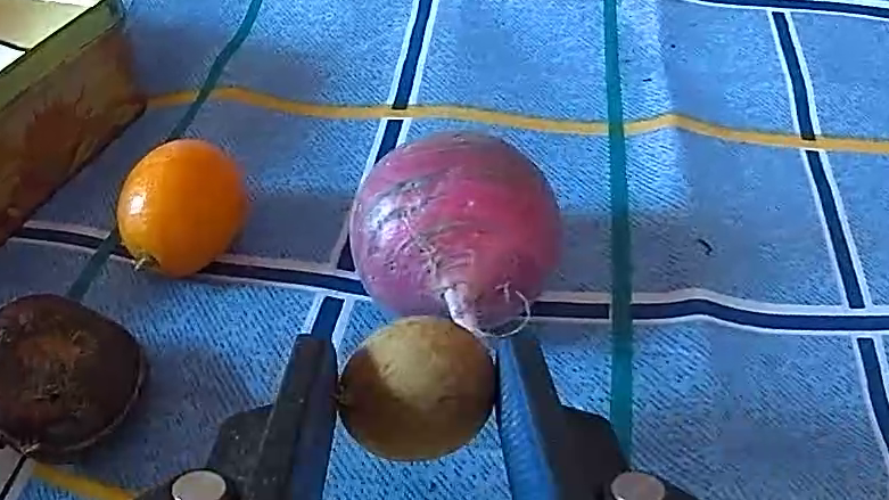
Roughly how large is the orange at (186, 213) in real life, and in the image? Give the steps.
Actual size ≈ 3.4 cm
Opposite edges: (144, 157), (218, 255)
Size in pixels = sqrt((218 - 144)^2 + (255 - 157)^2) = 123 px
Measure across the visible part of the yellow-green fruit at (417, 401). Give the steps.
Actual size ≈ 2.5 cm
Opposite edges: (417, 317), (417, 459)
Size in pixels = 459 - 317 = 142 px
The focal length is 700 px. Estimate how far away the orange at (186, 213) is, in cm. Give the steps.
Depth = focal length * actual size / size in pixels = 700 * 3.4 / 123 = 19.3 cm
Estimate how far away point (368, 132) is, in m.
0.245
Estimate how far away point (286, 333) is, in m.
0.178
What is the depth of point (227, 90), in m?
0.260
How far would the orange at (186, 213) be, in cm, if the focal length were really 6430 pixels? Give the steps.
Depth = focal length * actual size / size in pixels = 6430 * 3.4 / 123 = 177.7 cm
